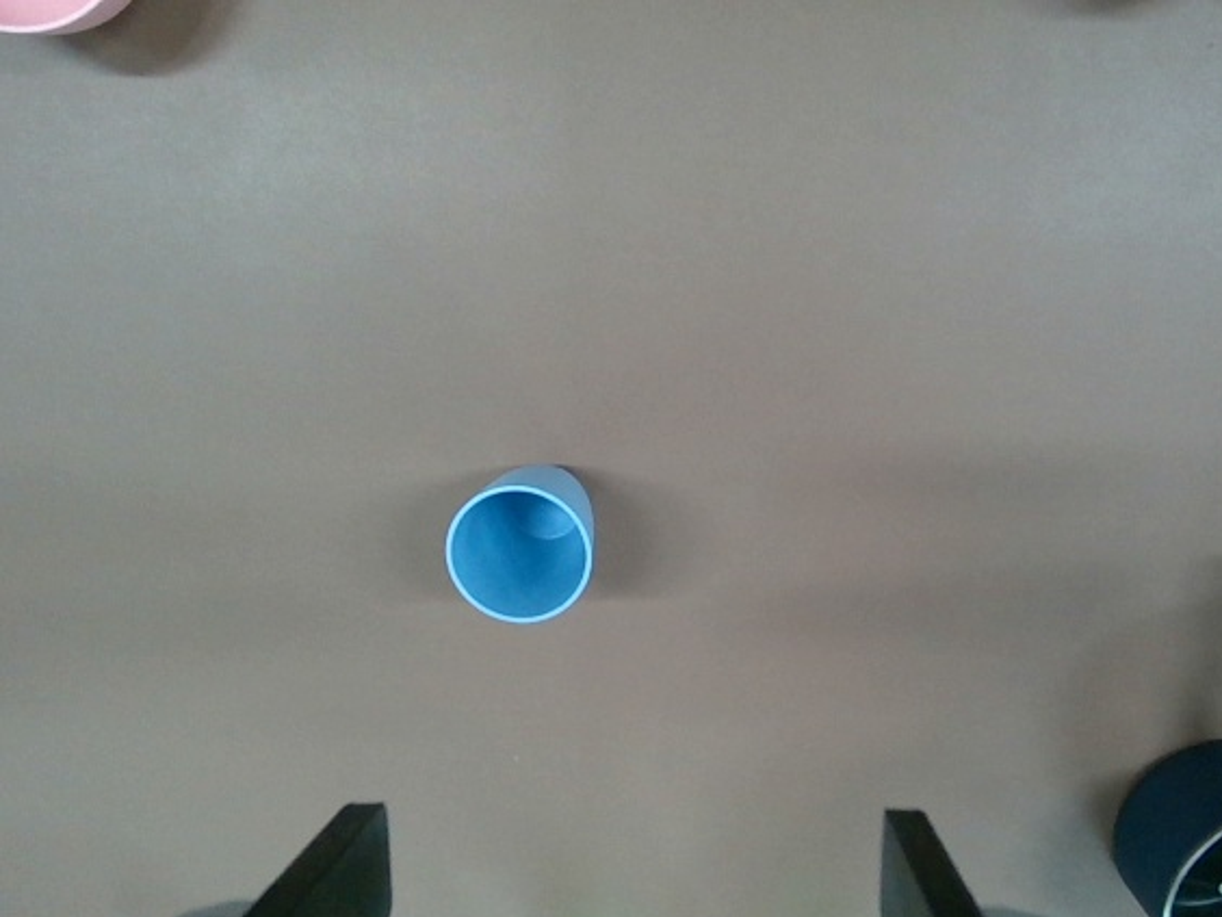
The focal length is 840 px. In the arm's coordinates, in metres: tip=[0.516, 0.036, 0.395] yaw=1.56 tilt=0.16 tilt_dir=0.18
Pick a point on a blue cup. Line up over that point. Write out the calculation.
Blue cup: at (523, 543)
Spot straight below the gripper: (656, 453)
Error right in the picture: about -0.087 m
Error up in the picture: about -0.055 m
Picture right, in the arm's axes = (cos(yaw), sin(yaw)) = (cos(1.56), sin(1.56)) = (0.011, 1.000)
Picture up, in the arm's axes = (-sin(yaw), cos(yaw)) = (-1.000, 0.011)
Move = error right * picture right + error up * picture up = -0.087 * (0.011, 1.000) + (-0.055) * (-1.000, 0.011) = (0.054, -0.088) m
Goal = tip + move = (0.516, 0.036) + (0.054, -0.088) = (0.570, -0.052) m
Distance to move = sqrt(0.054^2 + (-0.088)^2) = 0.103 m
Lined up to begin with (within 0.02 m)? 0.103 >= 0.02, so no
